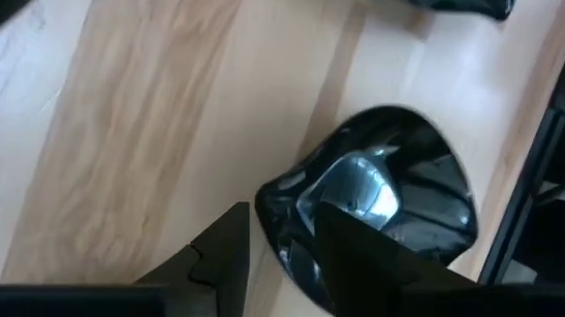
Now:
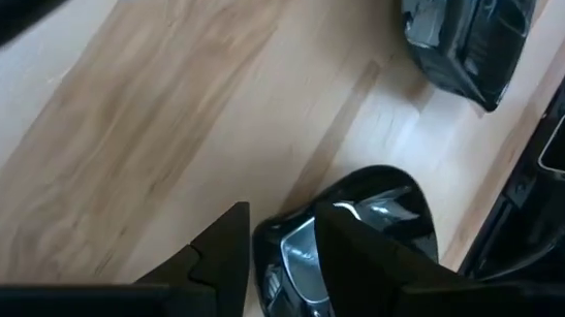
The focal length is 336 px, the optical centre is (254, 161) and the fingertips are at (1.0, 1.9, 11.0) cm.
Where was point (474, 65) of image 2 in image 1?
out of view
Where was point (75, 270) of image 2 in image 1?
[114, 261]
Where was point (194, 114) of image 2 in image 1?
[183, 100]
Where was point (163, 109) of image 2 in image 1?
[153, 104]
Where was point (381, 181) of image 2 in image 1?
[383, 122]
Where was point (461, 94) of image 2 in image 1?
[461, 9]
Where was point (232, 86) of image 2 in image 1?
[214, 64]
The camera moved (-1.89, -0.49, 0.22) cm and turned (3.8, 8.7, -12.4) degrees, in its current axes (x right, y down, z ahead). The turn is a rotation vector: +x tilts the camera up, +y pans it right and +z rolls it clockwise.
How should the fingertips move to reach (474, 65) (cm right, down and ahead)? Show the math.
In image 1: out of view, so can't triangulate
Depth ≈ 14.2 cm
Right of the camera = (x − centre x) × depth / focal length = (474 − 254) × 14.2 / 336 = 9.3 cm
Down from the camera = (y − centre y) × depth / focal length = (65 − 161) × 14.2 / 336 = -4.1 cm
Offset = (right, down, depth) − fingertips = (9.3, -4.1, 14.2) − (1.0, 1.9, 11.0) = (8.3, -6.0, 3.2) cm
If I closed now, would that point be between the fingertips? no
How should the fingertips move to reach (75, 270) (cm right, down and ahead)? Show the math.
In image 1: (114, 261)
Lens distortion: small
Without the rotation = (114, 261) rotated by (-3.8, -8.7, 12.4) degrees = (23, 253)
Disparity in x = 23 − 75 = -52 px
Pixels from centre = 23 − 254 = -231 px
Depth = (focal length × move right − pixels from centre × move ahead) / disparity = (336 × (-1.89) − (-231) × 0.22) / (-52) = (-635.04 − (-50.82)) / (-52) = -584.22 / (-52) = 11.2 cm
Right of the camera = (x − centre x) × depth / focal length = (75 − 254) × 11.2 / 336 = -6.0 cm
Down from the camera = (y − centre y) × depth / focal length = (270 − 161) × 11.2 / 336 = 3.6 cm
Offset = (right, down, depth) − fingertips = (-6.0, 3.6, 11.2) − (1.0, 1.9, 11.0) = (-7.0, 1.7, 0.2) cm
If I closed now, would that point be between the fingertips? no
